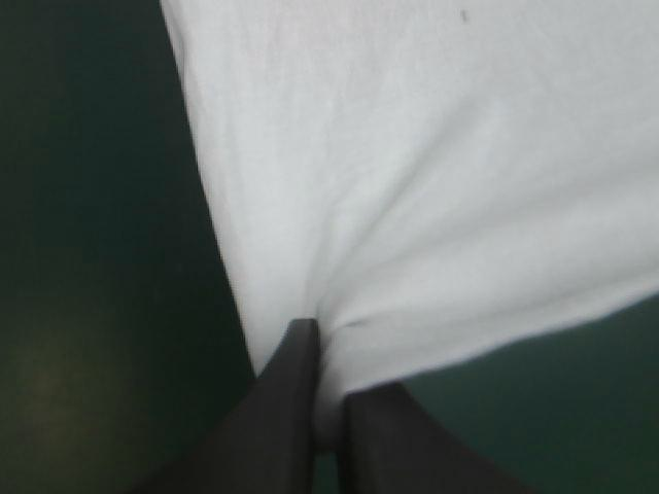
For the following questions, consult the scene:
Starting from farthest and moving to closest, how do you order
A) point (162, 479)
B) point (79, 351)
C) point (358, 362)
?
point (79, 351) > point (358, 362) > point (162, 479)

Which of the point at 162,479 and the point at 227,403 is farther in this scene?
the point at 227,403

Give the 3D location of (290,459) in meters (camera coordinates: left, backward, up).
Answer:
(0.004, -0.066, -0.031)

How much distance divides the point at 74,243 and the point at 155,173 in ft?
0.131

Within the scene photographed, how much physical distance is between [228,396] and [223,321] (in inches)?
1.11

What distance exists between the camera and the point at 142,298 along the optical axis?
195 millimetres

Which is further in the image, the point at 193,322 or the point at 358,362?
the point at 193,322

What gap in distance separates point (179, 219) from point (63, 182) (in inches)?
1.80

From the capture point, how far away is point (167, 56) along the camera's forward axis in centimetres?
20.4

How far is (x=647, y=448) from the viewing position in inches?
8.01

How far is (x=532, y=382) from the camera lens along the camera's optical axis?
202 millimetres

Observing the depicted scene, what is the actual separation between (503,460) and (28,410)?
0.179 meters

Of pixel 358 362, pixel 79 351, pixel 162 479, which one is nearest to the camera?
pixel 162 479

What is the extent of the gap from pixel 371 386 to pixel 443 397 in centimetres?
12.5

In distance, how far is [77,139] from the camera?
0.651ft

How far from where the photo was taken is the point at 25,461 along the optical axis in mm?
187

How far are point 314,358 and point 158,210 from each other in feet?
0.400

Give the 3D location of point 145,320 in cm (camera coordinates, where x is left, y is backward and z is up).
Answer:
(6.8, -19.5, -3.8)

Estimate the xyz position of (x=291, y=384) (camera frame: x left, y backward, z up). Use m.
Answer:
(0.006, -0.086, -0.028)

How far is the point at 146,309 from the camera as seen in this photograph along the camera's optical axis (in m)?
0.195

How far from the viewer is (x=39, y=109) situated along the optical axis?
19.8 cm

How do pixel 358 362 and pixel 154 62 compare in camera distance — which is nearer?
pixel 358 362

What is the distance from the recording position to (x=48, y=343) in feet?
0.627
